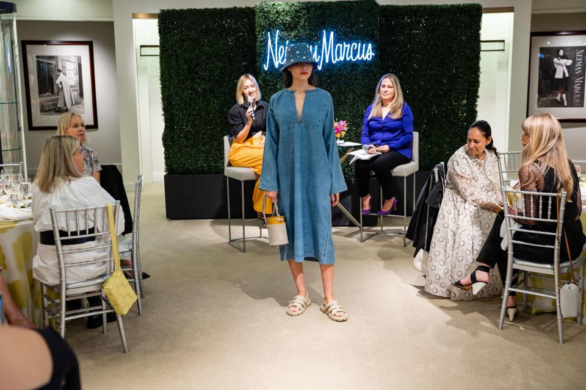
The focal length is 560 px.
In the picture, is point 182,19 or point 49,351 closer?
point 49,351

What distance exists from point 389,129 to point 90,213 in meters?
3.42

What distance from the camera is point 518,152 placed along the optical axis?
4707 millimetres

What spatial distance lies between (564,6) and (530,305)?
6.89 metres

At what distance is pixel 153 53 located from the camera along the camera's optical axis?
895 centimetres

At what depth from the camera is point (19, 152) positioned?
6273 mm

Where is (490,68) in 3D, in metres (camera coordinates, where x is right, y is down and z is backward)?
(3.14, -2.01, -8.91)

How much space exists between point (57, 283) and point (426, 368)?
203 centimetres

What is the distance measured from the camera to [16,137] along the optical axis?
623cm

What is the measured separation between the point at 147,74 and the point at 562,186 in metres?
7.38

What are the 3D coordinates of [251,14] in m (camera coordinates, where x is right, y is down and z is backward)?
(-0.48, -2.09, -6.48)

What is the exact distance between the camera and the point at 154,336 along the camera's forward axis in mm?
3406

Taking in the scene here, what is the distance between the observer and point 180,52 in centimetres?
648

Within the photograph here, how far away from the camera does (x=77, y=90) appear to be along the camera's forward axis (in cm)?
961

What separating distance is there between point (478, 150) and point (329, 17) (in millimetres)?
3035

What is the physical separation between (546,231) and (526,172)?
0.37 meters

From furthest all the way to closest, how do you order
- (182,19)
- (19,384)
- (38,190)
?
(182,19)
(38,190)
(19,384)

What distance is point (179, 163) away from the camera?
22.0 ft

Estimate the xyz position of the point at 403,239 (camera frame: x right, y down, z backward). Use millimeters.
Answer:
(1116, 448, -5672)

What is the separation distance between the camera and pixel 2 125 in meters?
6.07

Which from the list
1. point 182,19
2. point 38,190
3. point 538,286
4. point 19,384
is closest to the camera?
point 19,384

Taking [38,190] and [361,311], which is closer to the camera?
[38,190]
